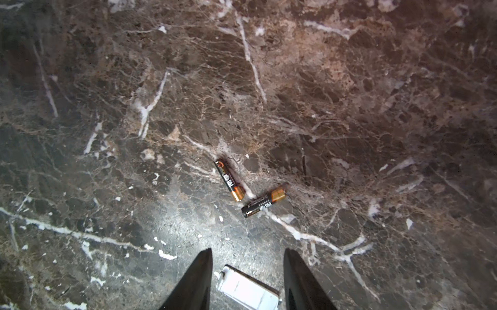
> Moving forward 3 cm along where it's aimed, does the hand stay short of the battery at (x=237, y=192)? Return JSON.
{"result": true}
